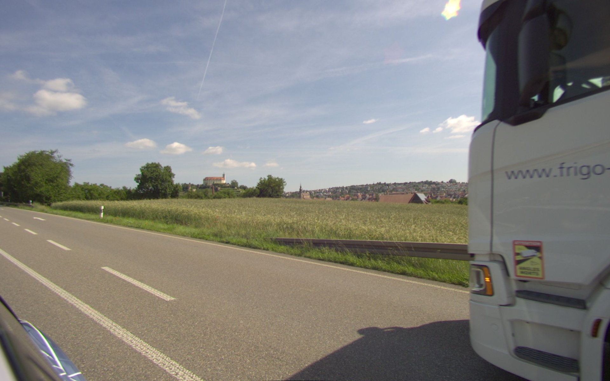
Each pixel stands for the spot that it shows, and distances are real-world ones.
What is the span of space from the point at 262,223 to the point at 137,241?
5150 millimetres

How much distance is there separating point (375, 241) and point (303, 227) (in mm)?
2967

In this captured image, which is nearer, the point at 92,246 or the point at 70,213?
the point at 92,246

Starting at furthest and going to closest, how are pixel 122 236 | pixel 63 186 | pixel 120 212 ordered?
pixel 63 186 > pixel 120 212 > pixel 122 236

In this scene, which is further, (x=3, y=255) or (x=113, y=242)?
(x=113, y=242)

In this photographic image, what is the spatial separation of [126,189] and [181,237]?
213 feet

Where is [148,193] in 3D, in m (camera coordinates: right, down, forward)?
(-34.37, 0.89, 71.59)

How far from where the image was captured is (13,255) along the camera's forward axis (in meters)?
8.28

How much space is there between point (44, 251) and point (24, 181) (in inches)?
3023

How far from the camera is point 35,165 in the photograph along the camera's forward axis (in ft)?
218

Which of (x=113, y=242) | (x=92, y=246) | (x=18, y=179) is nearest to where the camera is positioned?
(x=92, y=246)

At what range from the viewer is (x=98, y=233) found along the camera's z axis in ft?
46.1

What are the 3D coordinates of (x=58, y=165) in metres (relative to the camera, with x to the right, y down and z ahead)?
(-54.73, -5.22, 71.84)

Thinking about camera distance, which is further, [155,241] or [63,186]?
[63,186]

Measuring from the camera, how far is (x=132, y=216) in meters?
23.3

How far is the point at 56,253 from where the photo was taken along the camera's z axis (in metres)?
8.49

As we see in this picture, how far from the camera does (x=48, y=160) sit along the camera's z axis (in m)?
69.1

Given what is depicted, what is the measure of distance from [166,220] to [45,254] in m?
10.5

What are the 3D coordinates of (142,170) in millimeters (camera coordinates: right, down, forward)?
(-35192, -4138, 70620)

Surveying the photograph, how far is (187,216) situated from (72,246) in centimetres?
851

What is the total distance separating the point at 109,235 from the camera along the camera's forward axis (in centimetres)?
1305

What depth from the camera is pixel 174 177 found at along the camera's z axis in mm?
73864

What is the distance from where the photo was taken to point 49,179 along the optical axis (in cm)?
5921
